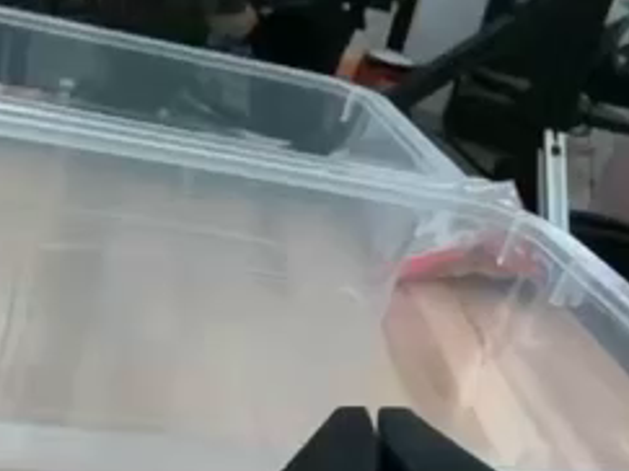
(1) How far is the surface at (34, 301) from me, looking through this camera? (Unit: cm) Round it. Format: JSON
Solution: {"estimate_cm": 30}
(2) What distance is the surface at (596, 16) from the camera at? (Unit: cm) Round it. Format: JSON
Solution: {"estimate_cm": 79}
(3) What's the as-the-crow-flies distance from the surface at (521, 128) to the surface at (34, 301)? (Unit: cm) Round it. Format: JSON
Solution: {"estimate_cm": 63}
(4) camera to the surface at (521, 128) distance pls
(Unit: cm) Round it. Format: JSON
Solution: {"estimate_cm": 84}
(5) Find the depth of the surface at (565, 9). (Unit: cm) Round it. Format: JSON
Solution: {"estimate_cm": 79}
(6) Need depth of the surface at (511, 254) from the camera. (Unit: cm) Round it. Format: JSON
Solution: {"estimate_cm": 32}
